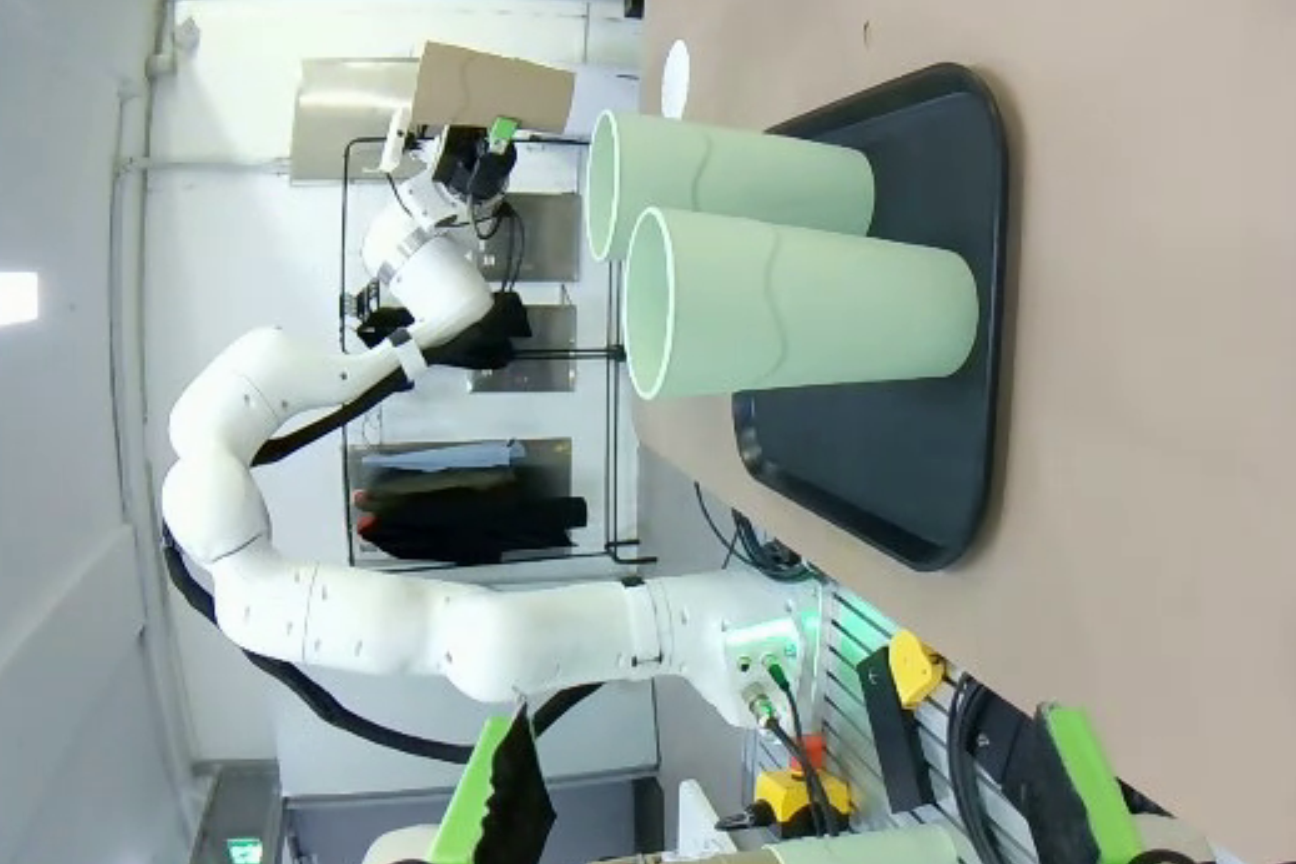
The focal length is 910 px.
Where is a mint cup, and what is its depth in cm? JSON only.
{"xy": [648, 158], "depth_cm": 45.2}
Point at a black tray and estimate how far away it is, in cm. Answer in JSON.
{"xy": [887, 458], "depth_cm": 52.2}
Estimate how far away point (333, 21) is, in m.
3.541
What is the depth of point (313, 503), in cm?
380.7
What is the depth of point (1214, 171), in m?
0.289
